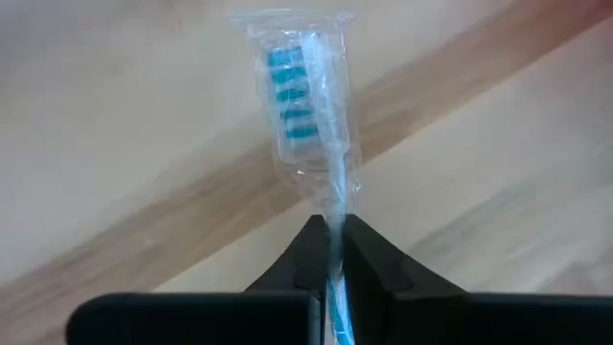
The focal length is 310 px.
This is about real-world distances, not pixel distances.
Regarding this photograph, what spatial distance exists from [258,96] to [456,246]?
10.7 cm

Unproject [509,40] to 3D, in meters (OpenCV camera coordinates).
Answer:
(0.082, -0.055, 0.125)

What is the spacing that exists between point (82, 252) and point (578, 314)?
160mm

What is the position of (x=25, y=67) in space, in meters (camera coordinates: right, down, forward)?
(-0.111, -0.042, 0.120)

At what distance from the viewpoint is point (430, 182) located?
0.432 feet

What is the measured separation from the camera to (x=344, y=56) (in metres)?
0.12

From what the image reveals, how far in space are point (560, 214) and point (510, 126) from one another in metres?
0.05

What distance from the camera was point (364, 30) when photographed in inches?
4.84

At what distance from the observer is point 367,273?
2.71 inches

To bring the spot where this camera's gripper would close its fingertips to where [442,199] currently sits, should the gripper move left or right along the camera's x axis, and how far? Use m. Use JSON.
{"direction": "right", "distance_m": 0.047}

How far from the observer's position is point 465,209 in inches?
5.27

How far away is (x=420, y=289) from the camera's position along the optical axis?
58mm

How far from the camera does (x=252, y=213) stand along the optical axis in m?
0.13

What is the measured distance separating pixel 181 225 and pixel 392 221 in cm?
9.0

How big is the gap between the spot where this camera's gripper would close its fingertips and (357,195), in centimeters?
2.7

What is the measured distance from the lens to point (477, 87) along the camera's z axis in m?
0.13

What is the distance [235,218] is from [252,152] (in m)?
0.03

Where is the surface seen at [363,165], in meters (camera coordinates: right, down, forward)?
(0.023, -0.004, 0.130)

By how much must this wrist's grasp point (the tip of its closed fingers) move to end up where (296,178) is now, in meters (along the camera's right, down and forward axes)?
(-0.015, -0.018, 0.017)

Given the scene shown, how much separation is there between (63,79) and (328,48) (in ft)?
0.34

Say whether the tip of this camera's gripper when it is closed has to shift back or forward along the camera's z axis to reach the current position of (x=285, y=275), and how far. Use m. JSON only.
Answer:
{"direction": "back", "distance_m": 0.046}

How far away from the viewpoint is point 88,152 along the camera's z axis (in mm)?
125
